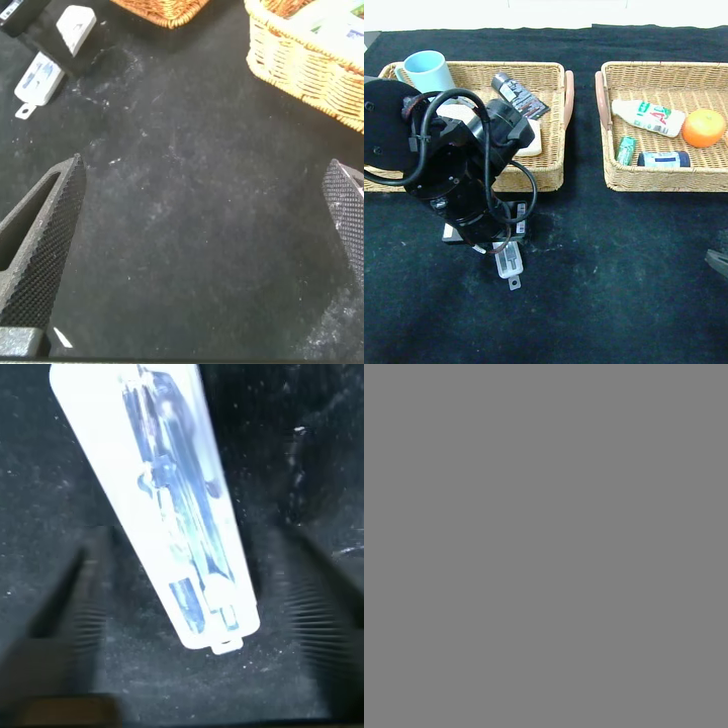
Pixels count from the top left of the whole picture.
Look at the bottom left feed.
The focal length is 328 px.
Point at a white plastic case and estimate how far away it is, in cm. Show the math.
Location: (161, 495)
Opposite edges: (118, 520), (220, 469)
Size in pixels = √((220 − 118)² + (520 − 469)²) = 114 px
Real size ≈ 3.6 cm
Distance = focal length × real size / size in pixels = 328 × 3.6 / 114 = 10.4 cm
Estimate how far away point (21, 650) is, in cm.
7.4
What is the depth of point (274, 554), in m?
0.14
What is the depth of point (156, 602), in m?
0.15
